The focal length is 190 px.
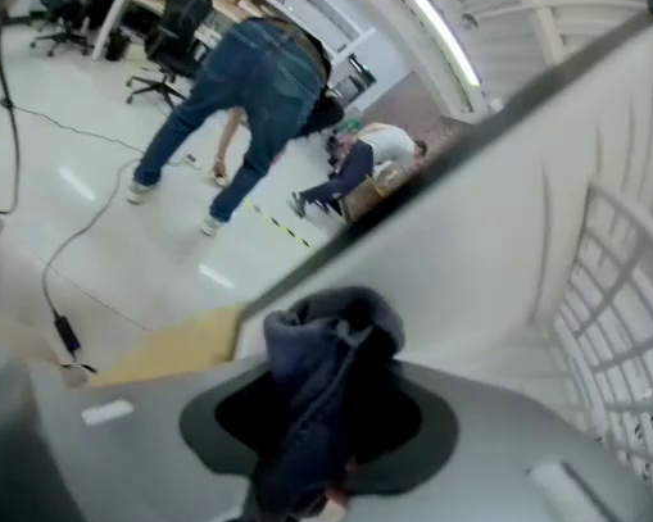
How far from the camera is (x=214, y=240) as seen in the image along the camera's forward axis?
1.034 meters

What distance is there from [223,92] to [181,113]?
223 millimetres

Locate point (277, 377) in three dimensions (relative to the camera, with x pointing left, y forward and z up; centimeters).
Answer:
(2.3, 8.2, -5.6)

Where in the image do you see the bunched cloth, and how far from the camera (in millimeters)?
(329, 337), 85 millimeters

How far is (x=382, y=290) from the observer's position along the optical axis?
0.288 ft

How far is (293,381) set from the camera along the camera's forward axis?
8.3 centimetres

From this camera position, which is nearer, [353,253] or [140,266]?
[353,253]

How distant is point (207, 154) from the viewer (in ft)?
4.376

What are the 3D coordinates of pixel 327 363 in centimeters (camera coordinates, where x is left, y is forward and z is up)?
(-0.1, 8.4, -4.8)

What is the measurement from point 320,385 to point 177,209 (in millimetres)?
1251

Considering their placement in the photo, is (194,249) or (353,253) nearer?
(353,253)

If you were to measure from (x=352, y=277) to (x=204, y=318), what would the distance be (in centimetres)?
15.3

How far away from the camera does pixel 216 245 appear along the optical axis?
1024 millimetres

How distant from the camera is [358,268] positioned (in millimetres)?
78

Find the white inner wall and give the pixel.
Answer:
(509, 248)

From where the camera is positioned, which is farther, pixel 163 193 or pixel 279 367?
pixel 163 193

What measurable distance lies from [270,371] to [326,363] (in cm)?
2.7

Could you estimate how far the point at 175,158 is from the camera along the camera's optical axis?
104.7 cm

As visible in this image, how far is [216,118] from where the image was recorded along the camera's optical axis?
5.623 feet
